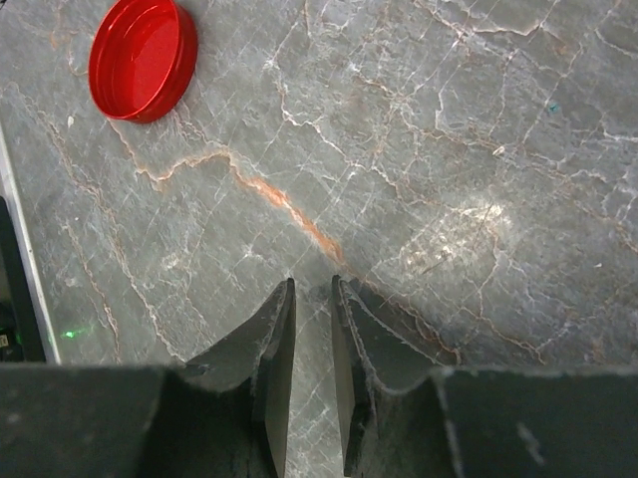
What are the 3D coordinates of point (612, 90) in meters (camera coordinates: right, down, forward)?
(0.082, -0.042, 0.119)

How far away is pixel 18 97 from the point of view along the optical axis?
10.94 inches

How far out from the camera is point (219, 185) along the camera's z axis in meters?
0.186

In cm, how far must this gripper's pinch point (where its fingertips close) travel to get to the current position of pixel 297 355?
2.9

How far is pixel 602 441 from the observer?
31 mm

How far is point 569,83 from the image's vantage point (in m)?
0.125

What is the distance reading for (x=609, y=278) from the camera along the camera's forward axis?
4.57 inches

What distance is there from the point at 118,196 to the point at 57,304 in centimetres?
7.4

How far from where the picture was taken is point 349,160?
15.7 cm

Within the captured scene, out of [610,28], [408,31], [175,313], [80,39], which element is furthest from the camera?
[80,39]

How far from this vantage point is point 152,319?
19.9 cm

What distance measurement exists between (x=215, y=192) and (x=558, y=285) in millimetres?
134

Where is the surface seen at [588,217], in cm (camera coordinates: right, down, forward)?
(7.5, -0.6, 12.0)

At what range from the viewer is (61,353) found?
9.12 inches

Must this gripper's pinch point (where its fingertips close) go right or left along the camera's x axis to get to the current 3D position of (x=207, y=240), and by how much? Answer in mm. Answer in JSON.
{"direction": "left", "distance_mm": 46}

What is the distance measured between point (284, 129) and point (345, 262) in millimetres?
60

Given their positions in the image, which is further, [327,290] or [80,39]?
[80,39]

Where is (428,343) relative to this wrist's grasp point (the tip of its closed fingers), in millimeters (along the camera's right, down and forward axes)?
(37, 16, -12)

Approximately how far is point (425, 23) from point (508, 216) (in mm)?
73

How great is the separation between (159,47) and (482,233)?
0.177m

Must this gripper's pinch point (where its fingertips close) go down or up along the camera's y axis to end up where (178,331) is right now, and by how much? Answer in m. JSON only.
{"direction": "down", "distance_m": 0.024}

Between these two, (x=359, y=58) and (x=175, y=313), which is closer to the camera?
(x=359, y=58)

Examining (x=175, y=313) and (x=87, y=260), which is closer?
(x=175, y=313)

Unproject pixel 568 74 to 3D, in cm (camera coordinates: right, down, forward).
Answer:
(7.3, -4.8, 12.5)

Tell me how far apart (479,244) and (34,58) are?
11.57 inches

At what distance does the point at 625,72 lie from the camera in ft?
0.388

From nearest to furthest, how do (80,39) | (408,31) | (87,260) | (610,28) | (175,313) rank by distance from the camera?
(610,28), (408,31), (175,313), (87,260), (80,39)
